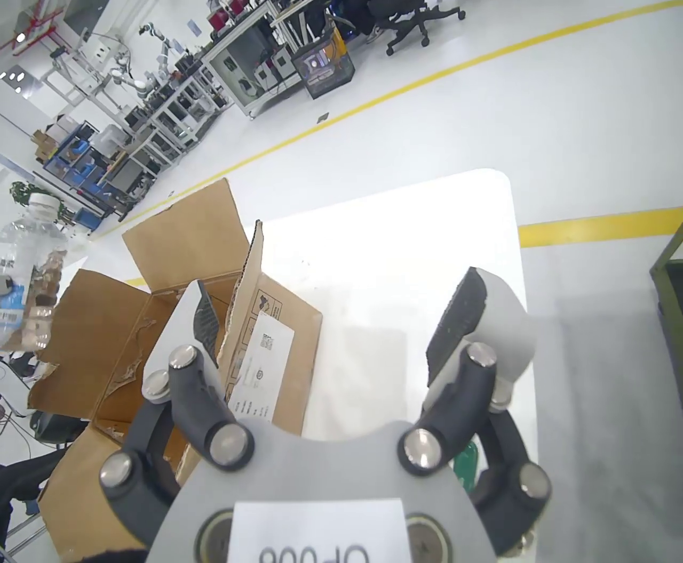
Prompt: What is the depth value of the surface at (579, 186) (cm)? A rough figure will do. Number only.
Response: 91

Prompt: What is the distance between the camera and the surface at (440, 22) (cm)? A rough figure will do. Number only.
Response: 218

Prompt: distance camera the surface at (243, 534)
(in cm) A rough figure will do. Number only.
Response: 5

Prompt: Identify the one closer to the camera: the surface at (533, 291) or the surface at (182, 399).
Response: surface at (182, 399)

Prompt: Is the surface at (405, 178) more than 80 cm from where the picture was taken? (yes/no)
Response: yes

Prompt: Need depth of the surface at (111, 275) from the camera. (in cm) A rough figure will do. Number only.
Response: 326

